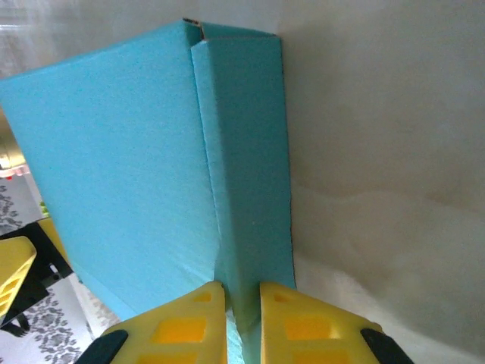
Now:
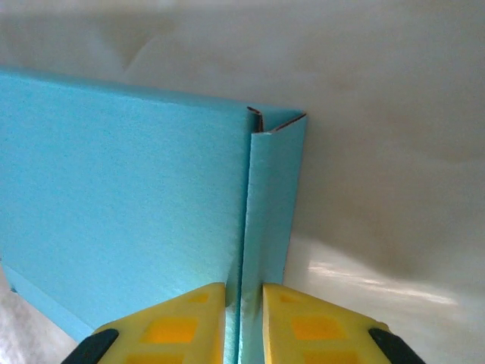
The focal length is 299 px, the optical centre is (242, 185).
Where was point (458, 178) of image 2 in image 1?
[337, 213]
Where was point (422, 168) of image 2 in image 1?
[312, 204]
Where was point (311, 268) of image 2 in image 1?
hidden
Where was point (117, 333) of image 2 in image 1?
on the gripper
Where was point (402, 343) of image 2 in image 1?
on the gripper
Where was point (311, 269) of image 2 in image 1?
hidden
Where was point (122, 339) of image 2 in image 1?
on the gripper
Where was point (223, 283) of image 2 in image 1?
moved
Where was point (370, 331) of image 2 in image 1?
on the gripper
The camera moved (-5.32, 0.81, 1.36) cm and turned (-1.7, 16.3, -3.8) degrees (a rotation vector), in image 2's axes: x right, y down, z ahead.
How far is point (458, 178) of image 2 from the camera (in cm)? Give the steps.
In image 1: (337, 213)
Lens distortion: small
Without the rotation = (337, 213) rotated by (1.7, -16.3, 3.8) degrees = (247, 206)
Parallax in x = 247 − 458 = -211 px
Pixels from centre = 247 − 242 = 5 px
Depth = (focal length × move right − pixels from centre × move ahead) / parallax = (299 × (-5.32) − 5 × 1.36) / (-211) = (-1590.68 − 6.8) / (-211) = -1597.48 / (-211) = 7.6 cm
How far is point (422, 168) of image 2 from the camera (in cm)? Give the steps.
In image 1: (312, 204)
Lens distortion: small
Without the rotation = (312, 204) rotated by (1.7, -16.3, 3.8) degrees = (225, 196)
Parallax in x = 225 − 422 = -197 px
Pixels from centre = 225 − 242 = -17 px
Depth = (focal length × move right − pixels from centre × move ahead) / parallax = (299 × (-5.32) − (-17) × 1.36) / (-197) = (-1590.68 − (-23.12)) / (-197) = -1567.56 / (-197) = 8.0 cm
